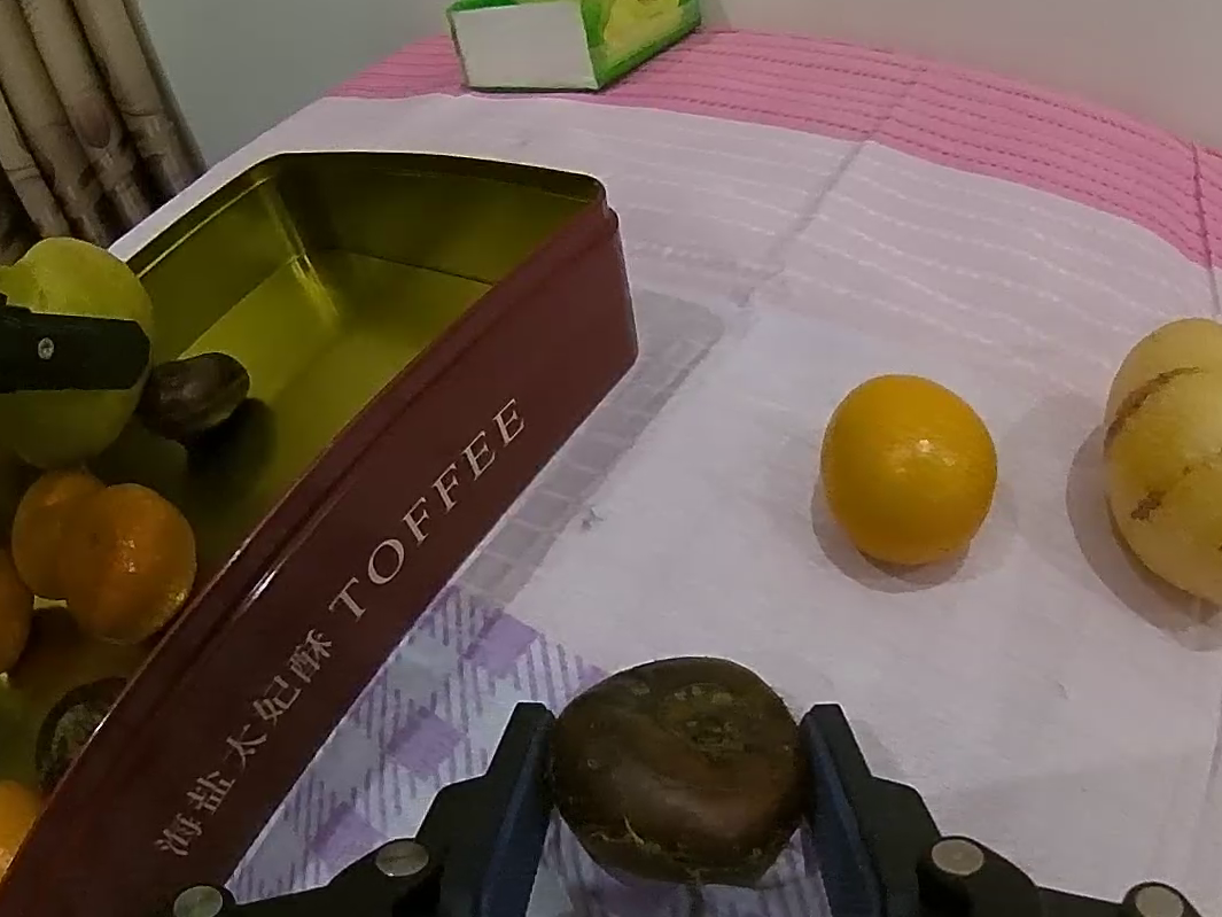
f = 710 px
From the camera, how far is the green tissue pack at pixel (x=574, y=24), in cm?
28.9 centimeters.
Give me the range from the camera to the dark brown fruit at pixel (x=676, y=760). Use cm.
10.0 centimeters.
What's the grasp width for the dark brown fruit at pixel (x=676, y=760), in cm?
3.9 centimeters.
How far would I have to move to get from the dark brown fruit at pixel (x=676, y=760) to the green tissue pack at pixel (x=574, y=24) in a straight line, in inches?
14.1 inches.
